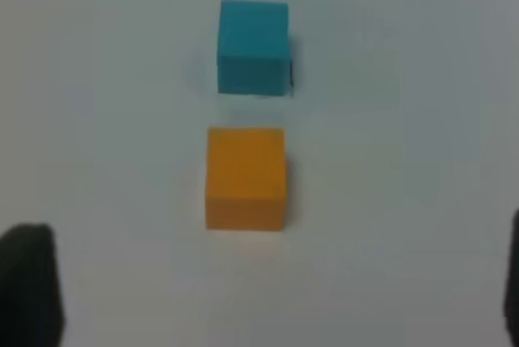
Query: How much is the width of the small blue cube seen at (255, 47) (cm)?
Result: 4.2 cm
Query: From this vantage point, how far off is the small orange cube seen at (246, 178) (cm)?
Result: 36.8 cm
